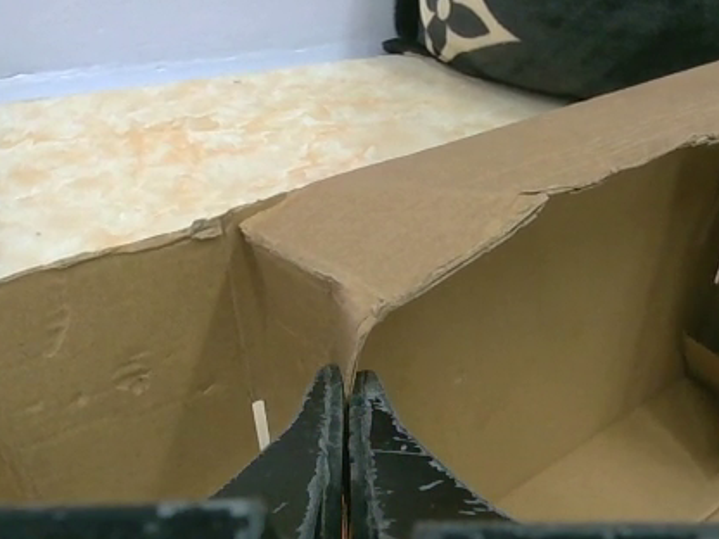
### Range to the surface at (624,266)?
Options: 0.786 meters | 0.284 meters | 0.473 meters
0.284 meters

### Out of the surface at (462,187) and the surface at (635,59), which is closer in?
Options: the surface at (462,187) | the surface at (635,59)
the surface at (462,187)

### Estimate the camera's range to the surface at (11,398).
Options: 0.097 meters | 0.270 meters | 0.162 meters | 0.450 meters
0.162 meters

